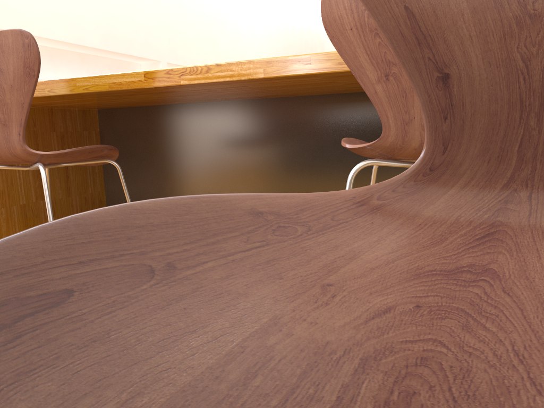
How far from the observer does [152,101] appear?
190 cm

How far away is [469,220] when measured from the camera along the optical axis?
0.24 m

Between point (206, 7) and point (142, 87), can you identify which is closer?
point (142, 87)

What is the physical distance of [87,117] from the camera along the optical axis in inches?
87.9

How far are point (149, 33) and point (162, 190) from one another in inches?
89.2

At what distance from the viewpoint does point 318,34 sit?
867 cm

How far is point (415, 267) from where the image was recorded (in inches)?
7.8

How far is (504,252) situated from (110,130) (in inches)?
89.9

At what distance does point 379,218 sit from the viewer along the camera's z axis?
24 centimetres

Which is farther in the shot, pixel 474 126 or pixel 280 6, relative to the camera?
pixel 280 6

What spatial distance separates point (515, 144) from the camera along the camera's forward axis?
0.24m

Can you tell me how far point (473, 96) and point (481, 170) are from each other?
0.04 metres

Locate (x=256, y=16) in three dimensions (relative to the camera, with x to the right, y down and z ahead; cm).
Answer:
(-20, -239, 602)

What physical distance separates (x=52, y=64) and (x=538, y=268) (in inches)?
144

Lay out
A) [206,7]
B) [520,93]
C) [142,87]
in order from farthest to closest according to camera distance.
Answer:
[206,7] > [142,87] > [520,93]

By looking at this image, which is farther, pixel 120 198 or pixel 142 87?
pixel 120 198

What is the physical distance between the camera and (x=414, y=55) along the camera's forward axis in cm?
26

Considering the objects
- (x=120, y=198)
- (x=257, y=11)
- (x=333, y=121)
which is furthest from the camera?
(x=257, y=11)

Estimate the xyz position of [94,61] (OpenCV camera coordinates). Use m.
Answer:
(-1.38, -1.11, 3.67)

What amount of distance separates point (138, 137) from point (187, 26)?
2674 mm

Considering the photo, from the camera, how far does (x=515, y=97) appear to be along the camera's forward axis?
24 centimetres

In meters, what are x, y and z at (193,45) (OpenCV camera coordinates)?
(-0.77, -1.55, 4.61)

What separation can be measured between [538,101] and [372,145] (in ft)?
2.10
